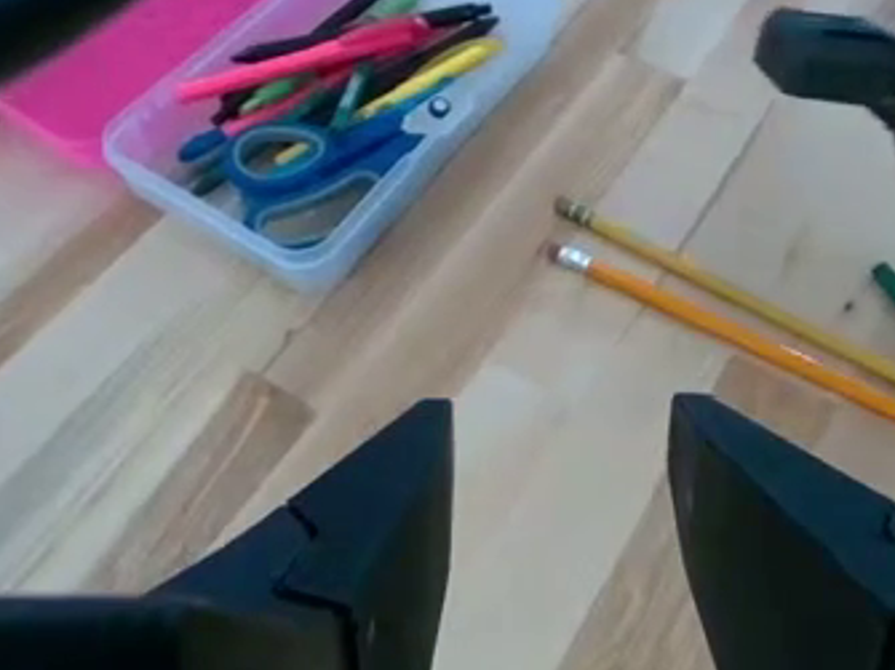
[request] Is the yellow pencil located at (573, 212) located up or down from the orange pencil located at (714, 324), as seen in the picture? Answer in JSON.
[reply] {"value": "up"}
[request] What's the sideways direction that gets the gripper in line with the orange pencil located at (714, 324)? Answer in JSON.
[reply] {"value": "right"}
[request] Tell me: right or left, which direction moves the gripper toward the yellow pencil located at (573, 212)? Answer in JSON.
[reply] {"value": "right"}
